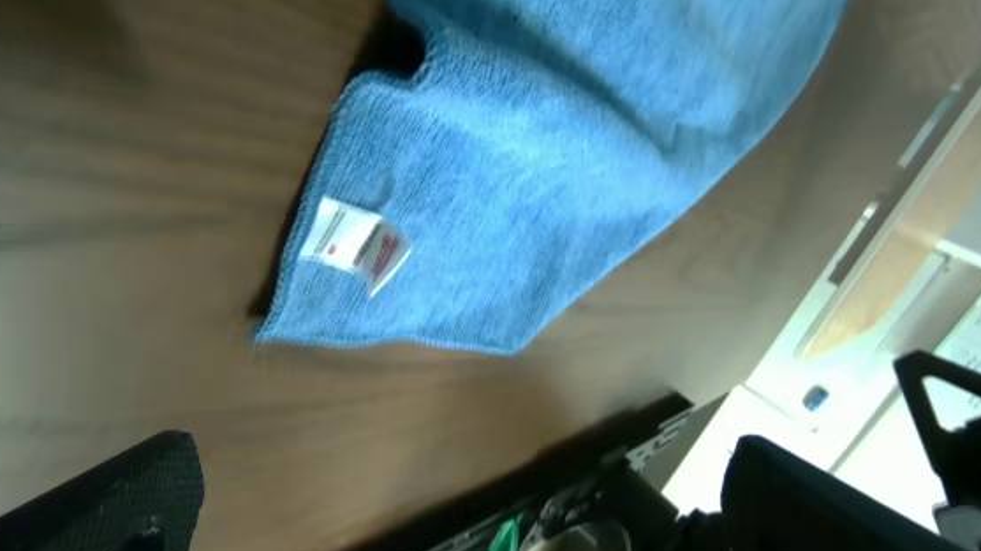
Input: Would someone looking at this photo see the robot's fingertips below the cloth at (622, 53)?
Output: Yes.
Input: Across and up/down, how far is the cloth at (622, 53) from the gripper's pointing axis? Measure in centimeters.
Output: Right: 6.6 centimeters, then up: 4.6 centimeters.
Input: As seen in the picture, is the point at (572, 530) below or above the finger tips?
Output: Below.
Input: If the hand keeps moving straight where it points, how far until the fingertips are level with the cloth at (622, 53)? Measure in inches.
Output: 6.7 inches.
